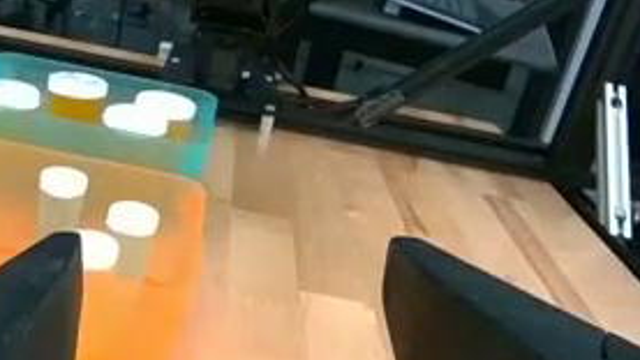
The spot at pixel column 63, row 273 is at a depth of 8.6 centimeters.
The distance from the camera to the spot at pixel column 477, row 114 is 104.8 centimeters.
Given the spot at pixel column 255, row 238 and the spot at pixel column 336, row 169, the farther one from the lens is the spot at pixel column 336, row 169.
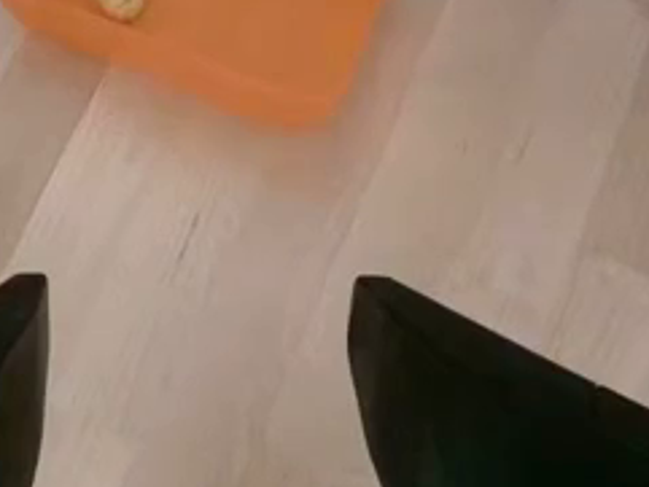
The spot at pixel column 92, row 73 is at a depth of 42.6 centimeters.
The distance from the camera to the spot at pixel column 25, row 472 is 9.3 centimeters.
